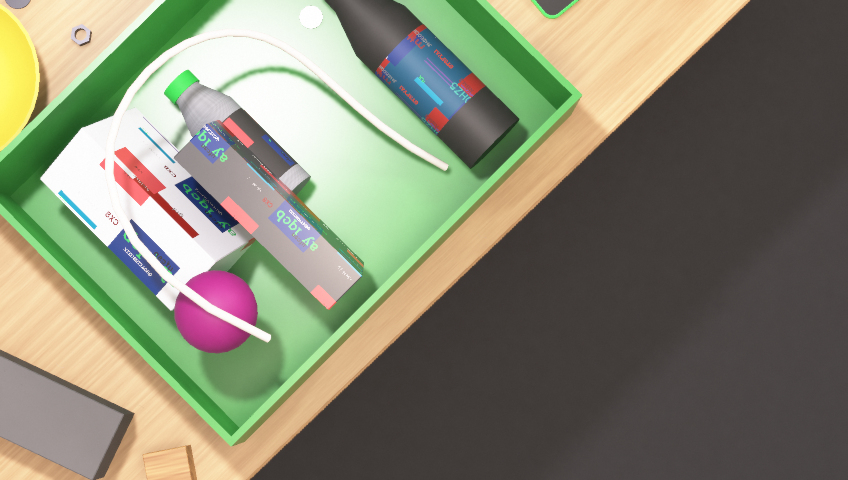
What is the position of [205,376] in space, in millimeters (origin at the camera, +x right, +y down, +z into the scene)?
(-188, 118, 1648)

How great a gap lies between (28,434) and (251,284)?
227 millimetres

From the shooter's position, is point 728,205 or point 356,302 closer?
point 356,302

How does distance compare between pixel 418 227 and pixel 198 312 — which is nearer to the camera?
pixel 198 312

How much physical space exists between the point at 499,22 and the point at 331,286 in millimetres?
254

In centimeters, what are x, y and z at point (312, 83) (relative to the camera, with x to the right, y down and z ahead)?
(-9.7, -13.6, 166.7)

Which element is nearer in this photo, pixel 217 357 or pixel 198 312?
pixel 198 312

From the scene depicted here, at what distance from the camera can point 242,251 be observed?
162.3 cm

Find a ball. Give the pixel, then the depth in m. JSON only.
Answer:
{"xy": [209, 325], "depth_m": 1.506}

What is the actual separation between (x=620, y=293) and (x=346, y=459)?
381mm

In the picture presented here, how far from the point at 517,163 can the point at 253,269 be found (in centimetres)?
25.1

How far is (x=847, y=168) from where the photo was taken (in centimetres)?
229.7

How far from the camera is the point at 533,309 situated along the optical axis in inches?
89.92

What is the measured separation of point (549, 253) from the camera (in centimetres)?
228.9

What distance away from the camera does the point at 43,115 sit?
5.075ft

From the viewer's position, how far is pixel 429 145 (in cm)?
166.4

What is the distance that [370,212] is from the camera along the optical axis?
1.659 meters

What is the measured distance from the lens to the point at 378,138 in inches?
65.51
